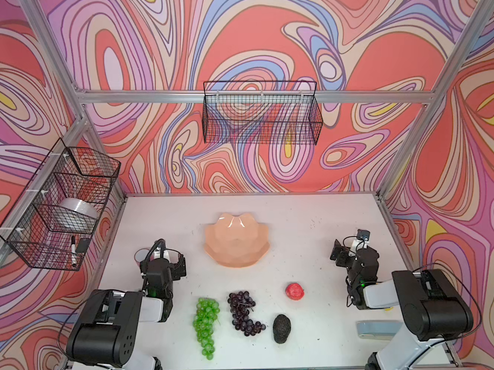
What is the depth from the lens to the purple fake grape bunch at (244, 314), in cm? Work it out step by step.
Actual size ≈ 13.8 cm
Edge pixels: (235, 292), (253, 335)
Size in pixels = sqrt((253 - 235)^2 + (335 - 292)^2) = 47 px
Focal length ≈ 270 px
Depth = focal length * actual size / size in pixels = 270 * 13.8 / 47 = 79.3 cm
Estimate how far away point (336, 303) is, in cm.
91.1
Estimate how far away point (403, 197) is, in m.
1.134
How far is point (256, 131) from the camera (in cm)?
105.5
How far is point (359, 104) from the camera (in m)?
0.983
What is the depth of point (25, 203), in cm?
68.5
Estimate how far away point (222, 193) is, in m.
1.278
